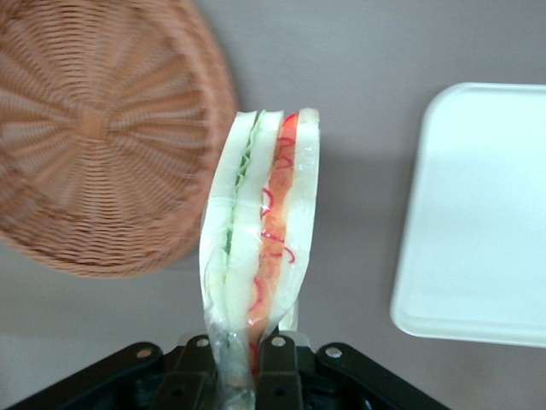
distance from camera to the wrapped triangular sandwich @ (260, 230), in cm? That's 14.2 centimeters.
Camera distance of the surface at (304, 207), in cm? Looks like 15.0 centimeters.
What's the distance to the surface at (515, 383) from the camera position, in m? Its depth is about 0.390 meters.
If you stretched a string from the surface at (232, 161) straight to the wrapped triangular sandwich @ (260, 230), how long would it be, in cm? Approximately 4.3 centimeters.
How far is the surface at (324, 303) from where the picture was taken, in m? It's 0.379 meters away.
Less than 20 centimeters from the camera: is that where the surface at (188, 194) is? no
